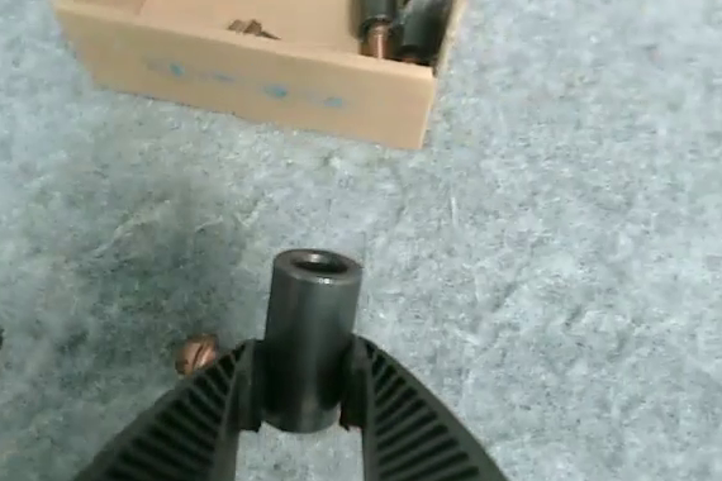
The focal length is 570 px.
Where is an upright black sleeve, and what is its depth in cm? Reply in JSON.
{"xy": [313, 312], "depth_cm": 12.0}
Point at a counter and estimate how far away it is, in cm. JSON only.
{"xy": [570, 262], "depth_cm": 22.5}
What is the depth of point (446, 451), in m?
0.092
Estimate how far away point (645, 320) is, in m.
0.215
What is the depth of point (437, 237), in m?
0.232
